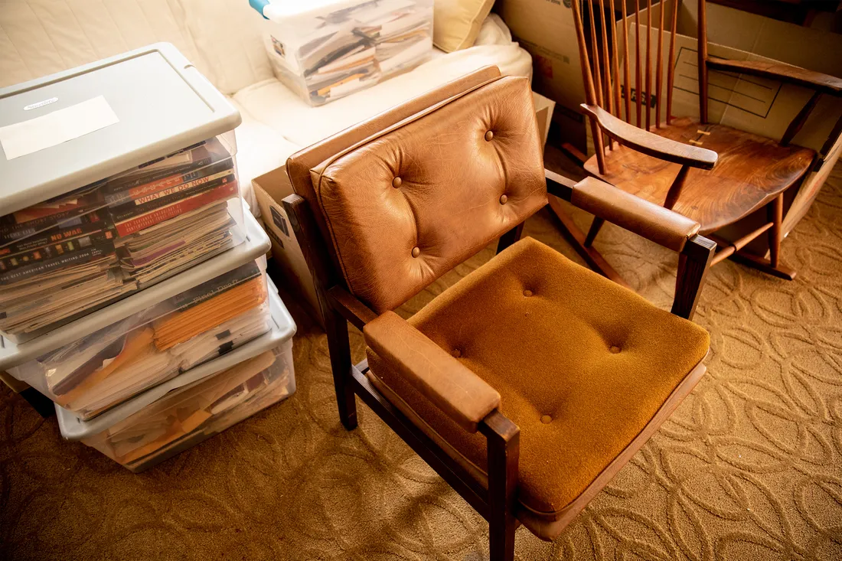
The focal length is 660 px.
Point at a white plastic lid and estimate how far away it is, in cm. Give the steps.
Location: (184, 379)
Endpoints: (64, 436), (293, 321)
Size in the image = sqrt((293 - 64)**2 + (436 - 321)**2) = 256 px
True size ~ 43.7 cm
Distance from the camera = focal length * true size / size in the image = 660 * 43.7 / 256 = 112.7 cm
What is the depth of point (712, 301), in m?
1.512
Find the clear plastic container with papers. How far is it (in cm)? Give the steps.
Location: (152, 344)
Endpoints: (41, 392), (266, 293)
Size in the image = sqrt((266 - 41)**2 + (392 - 293)**2) = 246 px
True size ~ 39.4 cm
Distance from the camera = focal length * true size / size in the image = 660 * 39.4 / 246 = 105.7 cm
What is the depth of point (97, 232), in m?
0.913
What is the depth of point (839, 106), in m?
1.312
